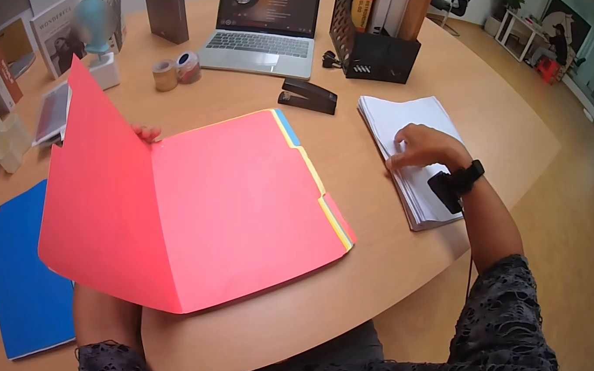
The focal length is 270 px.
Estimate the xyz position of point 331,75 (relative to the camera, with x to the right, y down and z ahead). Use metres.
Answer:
(0.088, -0.265, 0.612)

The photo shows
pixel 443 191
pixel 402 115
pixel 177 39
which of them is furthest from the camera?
pixel 177 39

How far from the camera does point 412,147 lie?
0.389 m

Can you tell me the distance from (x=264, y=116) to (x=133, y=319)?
0.394 m

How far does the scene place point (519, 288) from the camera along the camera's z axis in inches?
8.84

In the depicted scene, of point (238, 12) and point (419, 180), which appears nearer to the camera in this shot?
point (419, 180)

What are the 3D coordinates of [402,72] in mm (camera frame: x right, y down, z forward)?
(274, -284, 609)

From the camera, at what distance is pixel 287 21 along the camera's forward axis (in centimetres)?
68.1

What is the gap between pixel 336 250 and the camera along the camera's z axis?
355 millimetres

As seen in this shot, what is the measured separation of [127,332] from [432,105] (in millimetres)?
708

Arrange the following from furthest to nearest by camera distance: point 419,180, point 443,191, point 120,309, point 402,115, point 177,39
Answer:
point 177,39
point 402,115
point 419,180
point 443,191
point 120,309

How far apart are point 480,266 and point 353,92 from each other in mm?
458

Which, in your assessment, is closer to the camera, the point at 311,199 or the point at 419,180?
the point at 311,199

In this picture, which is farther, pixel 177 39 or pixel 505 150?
pixel 177 39

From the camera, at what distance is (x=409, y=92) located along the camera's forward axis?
619 millimetres

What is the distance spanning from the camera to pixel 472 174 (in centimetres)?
32.1

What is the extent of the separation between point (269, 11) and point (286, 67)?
239 millimetres

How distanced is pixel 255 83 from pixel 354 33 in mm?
266

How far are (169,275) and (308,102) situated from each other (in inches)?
16.04

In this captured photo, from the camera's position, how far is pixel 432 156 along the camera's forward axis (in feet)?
1.203

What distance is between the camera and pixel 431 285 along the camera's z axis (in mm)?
1077

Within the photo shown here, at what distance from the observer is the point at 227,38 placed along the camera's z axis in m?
0.659

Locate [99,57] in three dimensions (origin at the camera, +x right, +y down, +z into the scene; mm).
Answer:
(-478, -302, 465)
